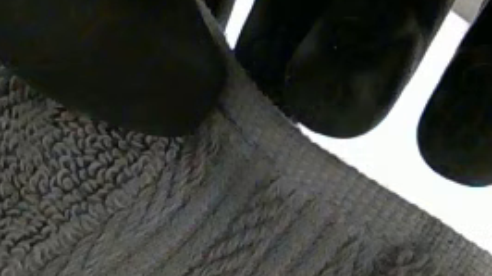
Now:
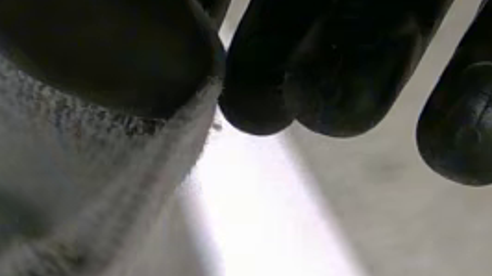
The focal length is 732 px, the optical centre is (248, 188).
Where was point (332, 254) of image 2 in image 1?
out of view
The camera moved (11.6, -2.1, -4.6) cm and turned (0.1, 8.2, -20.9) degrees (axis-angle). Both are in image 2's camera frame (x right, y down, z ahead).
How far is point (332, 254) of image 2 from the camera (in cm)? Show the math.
Match in image 1: out of view, so can't triangulate
Estimated depth ≈ 66.9 cm
